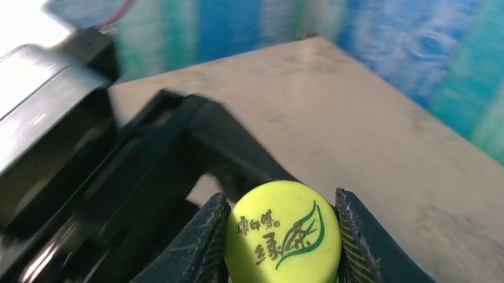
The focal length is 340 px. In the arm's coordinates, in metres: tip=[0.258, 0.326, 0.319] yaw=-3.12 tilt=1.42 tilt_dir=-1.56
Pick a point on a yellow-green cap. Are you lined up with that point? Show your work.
Yellow-green cap: pixel (282, 252)
Where the gripper would land if it went straight down: (283, 210)
Error right in the picture ≈ -0.001 m
Error up in the picture ≈ -0.017 m
Picture right, in the arm's axes = (cos(yaw), sin(yaw)) = (cos(-3.12), sin(-3.12)) = (-1.000, -0.022)
Picture up, in the arm's axes = (-sin(yaw), cos(yaw)) = (0.022, -1.000)
Move = error right · picture right + error up · picture up = -0.001 · (-1.000, -0.022) + (-0.017) · (0.022, -1.000) = (0.001, 0.017) m
Goal = tip + move = (0.258, 0.326) + (0.001, 0.017) = (0.259, 0.343) m
Length of the move = √(0.001² + 0.017²) = 0.017 m
Lined up (within 0.02 m)? 0.017 < 0.02, so yes
